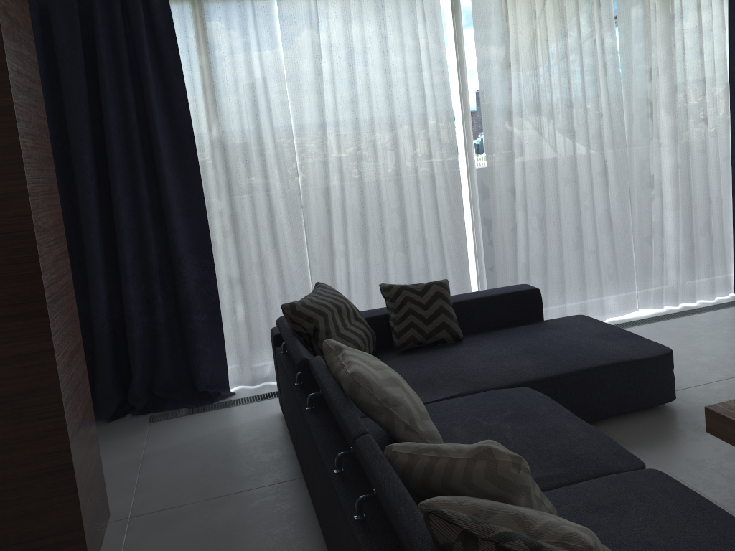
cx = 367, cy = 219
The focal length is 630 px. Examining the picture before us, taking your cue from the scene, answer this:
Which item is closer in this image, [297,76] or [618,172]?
[297,76]

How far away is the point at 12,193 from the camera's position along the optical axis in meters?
2.14

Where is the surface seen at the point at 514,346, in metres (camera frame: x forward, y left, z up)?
(3.31, -0.77, -0.67)

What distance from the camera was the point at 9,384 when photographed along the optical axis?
2.18 metres

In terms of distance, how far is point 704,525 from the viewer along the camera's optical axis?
68.1 inches

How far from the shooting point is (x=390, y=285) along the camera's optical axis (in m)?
3.62

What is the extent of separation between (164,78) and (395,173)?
5.11ft

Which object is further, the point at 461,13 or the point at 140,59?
the point at 461,13

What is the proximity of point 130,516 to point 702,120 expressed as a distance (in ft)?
14.8

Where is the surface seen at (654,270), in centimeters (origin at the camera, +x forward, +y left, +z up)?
(478, -216, -39)

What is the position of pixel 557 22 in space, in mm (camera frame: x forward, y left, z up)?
(4394, -1316, 1362)

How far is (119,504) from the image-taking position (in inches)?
111

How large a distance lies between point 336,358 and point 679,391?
203 cm

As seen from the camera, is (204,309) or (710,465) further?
(204,309)

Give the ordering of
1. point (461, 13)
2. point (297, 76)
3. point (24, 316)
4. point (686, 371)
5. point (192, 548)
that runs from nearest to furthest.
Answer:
point (24, 316), point (192, 548), point (686, 371), point (297, 76), point (461, 13)

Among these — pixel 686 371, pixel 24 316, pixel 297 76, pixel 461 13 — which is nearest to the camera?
pixel 24 316

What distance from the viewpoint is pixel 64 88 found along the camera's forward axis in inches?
142

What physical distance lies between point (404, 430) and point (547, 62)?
307 centimetres

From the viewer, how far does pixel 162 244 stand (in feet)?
12.8

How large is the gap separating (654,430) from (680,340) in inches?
53.7

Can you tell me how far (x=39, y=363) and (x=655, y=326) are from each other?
153 inches

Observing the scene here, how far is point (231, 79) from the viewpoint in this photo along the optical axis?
3.95 meters

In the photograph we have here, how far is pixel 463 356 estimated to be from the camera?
3229mm
